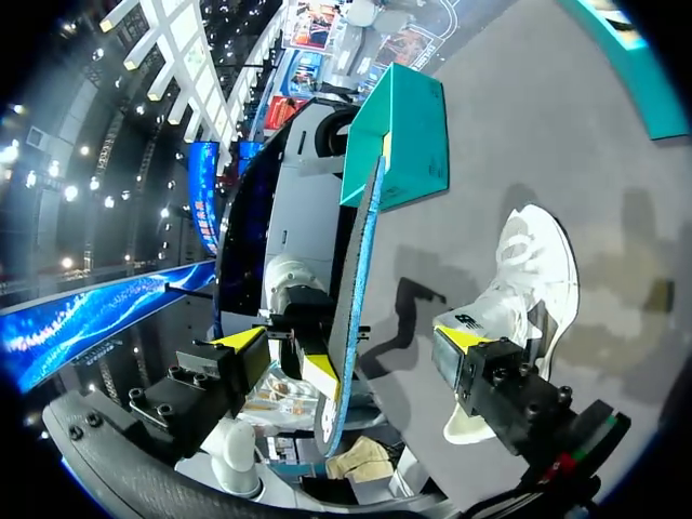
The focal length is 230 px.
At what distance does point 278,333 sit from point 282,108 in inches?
282.92

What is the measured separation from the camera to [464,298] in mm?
358

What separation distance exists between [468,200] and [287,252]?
2379 mm

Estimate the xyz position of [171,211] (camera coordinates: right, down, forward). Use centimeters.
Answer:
(-500.4, -105.4, 490.1)

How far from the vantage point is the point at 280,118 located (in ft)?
18.699

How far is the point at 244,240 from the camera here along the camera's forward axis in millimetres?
2519

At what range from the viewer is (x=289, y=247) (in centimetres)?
256.1

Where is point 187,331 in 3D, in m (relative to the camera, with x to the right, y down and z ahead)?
(-4.927, 2.482, 5.314)

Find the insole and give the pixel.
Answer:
[356, 271]

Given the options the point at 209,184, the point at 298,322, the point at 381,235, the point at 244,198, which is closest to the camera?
the point at 298,322

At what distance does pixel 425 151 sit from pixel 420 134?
0.127 ft

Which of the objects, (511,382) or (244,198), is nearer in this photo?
(511,382)

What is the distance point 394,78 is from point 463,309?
0.470m

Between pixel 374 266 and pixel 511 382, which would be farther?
pixel 374 266

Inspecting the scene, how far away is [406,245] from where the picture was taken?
0.582 metres

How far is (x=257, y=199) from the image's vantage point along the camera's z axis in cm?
253.9

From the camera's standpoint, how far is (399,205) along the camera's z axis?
0.641m

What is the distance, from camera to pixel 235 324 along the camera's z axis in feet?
7.843
